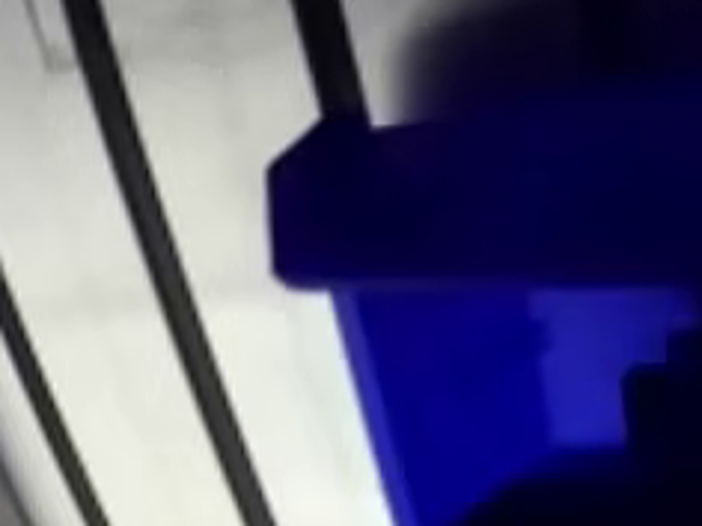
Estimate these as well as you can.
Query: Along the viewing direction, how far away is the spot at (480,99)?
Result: 0.196m
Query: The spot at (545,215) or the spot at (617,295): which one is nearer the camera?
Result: the spot at (545,215)
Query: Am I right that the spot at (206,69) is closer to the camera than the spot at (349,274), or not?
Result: no
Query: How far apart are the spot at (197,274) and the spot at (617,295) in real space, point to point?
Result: 0.086m
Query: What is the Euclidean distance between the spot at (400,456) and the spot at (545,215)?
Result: 0.070m
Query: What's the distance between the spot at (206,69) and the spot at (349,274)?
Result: 0.094m
